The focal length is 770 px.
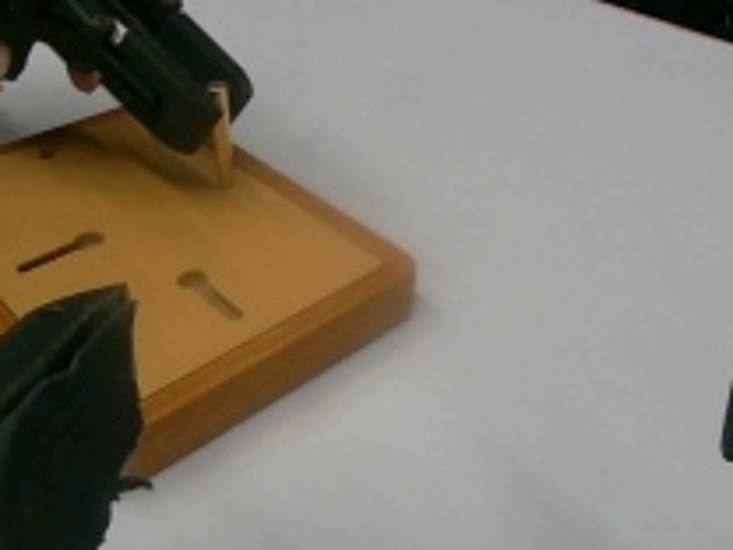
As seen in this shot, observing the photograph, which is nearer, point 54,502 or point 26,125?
point 54,502

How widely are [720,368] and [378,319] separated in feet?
0.368

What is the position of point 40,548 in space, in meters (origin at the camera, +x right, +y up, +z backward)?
(-0.031, -0.026, -0.071)

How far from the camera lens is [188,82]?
0.255 metres

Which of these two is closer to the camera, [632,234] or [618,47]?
[632,234]

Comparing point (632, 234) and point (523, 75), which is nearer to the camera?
point (632, 234)

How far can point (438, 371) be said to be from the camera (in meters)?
0.245

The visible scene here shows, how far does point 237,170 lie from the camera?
301mm

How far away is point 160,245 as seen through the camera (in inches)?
10.24

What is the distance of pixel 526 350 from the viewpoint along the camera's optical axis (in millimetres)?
254

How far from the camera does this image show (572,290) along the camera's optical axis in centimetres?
27.9

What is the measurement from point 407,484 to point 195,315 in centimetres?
8.1

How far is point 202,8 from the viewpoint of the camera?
50.8 cm

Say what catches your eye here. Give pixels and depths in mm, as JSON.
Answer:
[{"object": "board", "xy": [139, 227], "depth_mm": 269}]

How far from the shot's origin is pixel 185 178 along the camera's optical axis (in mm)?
295

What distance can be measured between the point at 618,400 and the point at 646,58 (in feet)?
0.945

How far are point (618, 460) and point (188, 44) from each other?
0.199 meters

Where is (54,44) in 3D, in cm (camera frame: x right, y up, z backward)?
(-10.0, 7.4, -24.6)
